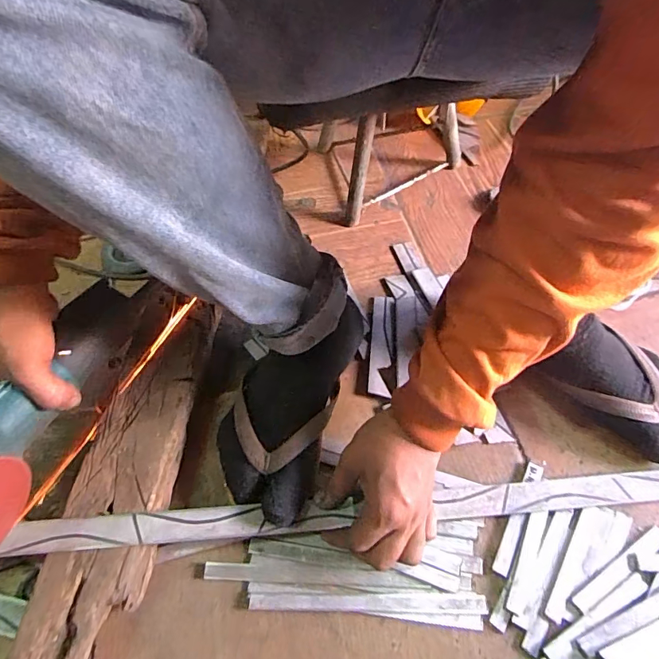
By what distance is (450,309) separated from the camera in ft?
1.038

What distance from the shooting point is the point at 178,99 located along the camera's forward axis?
0.196 m

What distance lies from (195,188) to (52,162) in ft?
0.215

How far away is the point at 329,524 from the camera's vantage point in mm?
367

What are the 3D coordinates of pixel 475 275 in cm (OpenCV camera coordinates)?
(9.7, -3.5, 29.3)

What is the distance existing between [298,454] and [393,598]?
0.135m

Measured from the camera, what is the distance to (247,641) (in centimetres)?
34.7

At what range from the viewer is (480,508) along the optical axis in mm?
374

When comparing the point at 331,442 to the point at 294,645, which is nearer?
the point at 294,645

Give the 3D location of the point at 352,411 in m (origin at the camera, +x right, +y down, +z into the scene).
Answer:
(0.024, 0.083, 0.449)

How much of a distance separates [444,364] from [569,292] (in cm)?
9.2

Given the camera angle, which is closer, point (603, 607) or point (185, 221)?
point (185, 221)

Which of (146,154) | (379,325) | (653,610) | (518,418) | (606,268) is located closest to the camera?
(146,154)

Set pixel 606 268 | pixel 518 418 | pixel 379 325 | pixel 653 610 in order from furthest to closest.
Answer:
pixel 379 325 → pixel 518 418 → pixel 653 610 → pixel 606 268

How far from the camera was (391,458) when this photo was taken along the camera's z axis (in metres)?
0.331

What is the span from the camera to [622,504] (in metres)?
0.377

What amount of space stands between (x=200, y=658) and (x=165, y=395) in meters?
0.216

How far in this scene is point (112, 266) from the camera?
1.937ft

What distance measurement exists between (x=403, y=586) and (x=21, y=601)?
1.031 ft

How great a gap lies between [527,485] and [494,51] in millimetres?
359

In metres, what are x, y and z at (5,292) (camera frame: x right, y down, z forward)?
(-0.249, -0.029, 0.342)

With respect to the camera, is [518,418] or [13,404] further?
[518,418]

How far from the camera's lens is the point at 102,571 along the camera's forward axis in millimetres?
341
